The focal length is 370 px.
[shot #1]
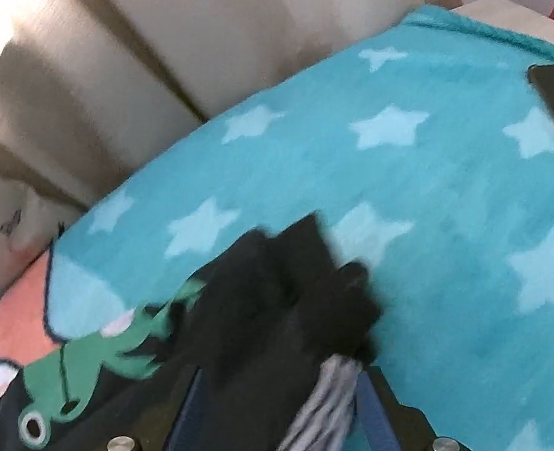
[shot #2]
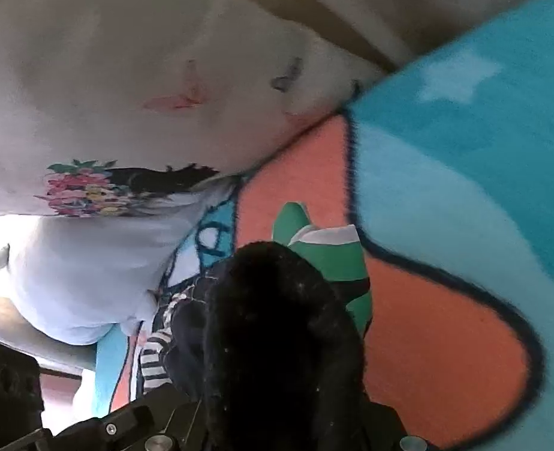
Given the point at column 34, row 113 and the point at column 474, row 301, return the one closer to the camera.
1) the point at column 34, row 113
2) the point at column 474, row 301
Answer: 2)
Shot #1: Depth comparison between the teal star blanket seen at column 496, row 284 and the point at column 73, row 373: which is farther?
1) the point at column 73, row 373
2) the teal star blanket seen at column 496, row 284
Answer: 1)
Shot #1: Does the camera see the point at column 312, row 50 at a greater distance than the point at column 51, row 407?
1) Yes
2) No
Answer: 1)
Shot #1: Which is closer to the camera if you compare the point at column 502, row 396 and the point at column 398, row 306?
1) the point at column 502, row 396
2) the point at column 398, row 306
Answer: 1)
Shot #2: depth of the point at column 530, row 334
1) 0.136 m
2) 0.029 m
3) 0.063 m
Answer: 1)
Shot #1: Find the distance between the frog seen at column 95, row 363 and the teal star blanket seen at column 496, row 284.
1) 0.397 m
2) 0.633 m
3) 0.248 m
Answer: 3)
